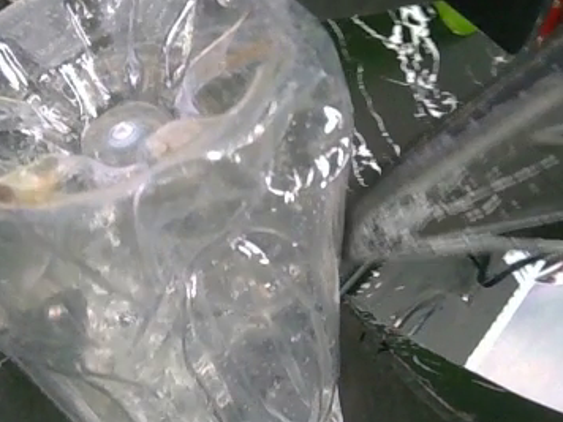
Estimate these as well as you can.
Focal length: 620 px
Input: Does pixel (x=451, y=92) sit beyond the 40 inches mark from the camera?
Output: no
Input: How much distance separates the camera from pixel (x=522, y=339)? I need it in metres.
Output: 0.572
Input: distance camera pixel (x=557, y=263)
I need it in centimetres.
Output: 61.6
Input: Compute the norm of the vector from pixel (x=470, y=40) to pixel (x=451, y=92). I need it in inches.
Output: 2.4
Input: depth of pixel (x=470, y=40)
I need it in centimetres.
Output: 58.3
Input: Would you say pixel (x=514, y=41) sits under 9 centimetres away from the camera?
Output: no
